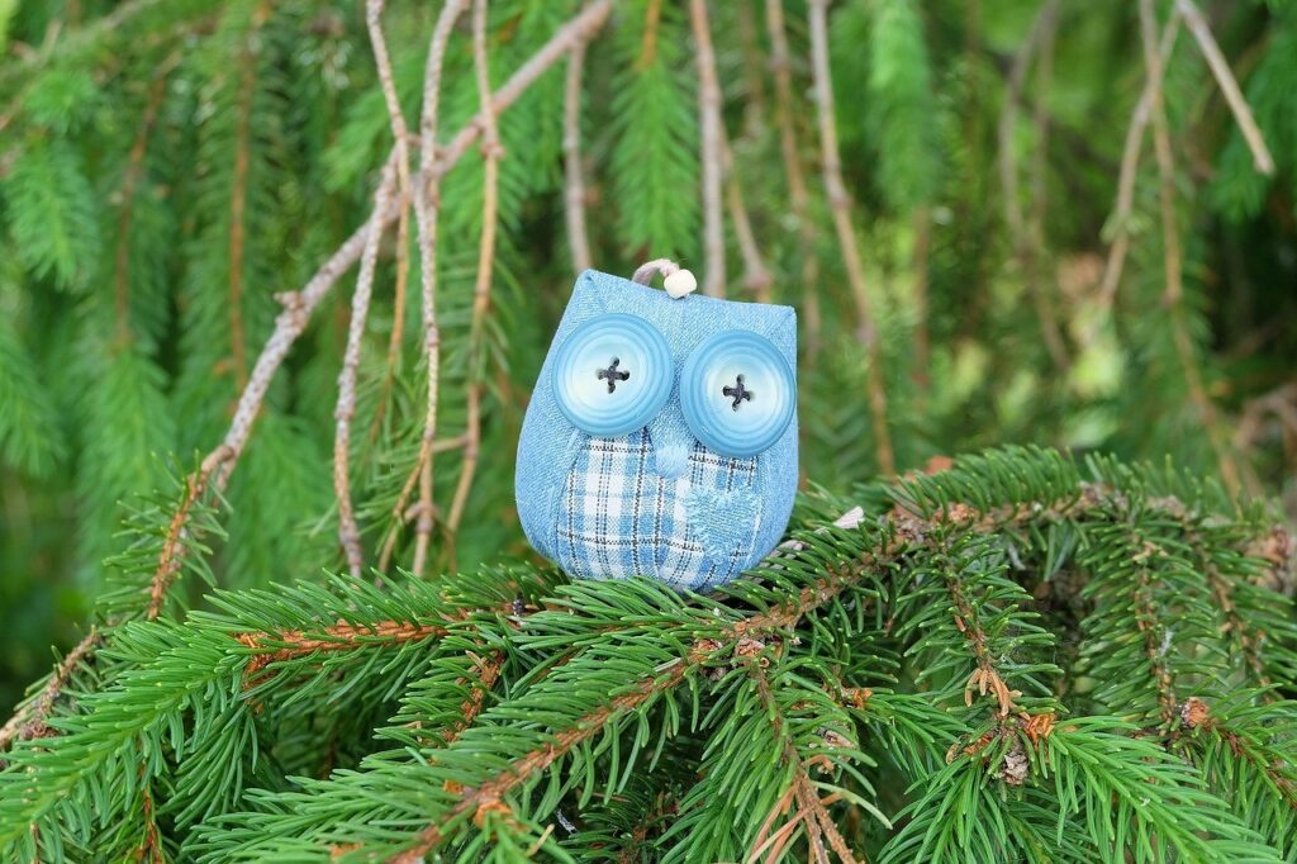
depth from camera for the spot at pixel <959, 513>
[A] 175 cm
[B] 108 cm
[C] 67 cm
[D] 42 cm
Answer:
D
What depth would a depth sensor at the camera report for the owl plush toy at <660, 436>?
[A] 58 cm
[B] 40 cm
Answer:
B
distance camera the spot at pixel <573, 475>
[A] 40 cm
[B] 18 cm
Answer:
A
How far away does the spot at pixel <384, 383> sit from the point where this was shot?
[A] 47 cm
[B] 23 cm
Answer:
A
What is the true 3D distance from the spot at pixel <573, 475> to the owl plush toy at <660, 436>?
[A] 4 cm
[B] 2 cm
[C] 1 cm
Answer:
B
Taking 90 cm as the threshold, is the spot at pixel <226, 680> beyond it from the camera?
[A] Yes
[B] No
Answer:
B
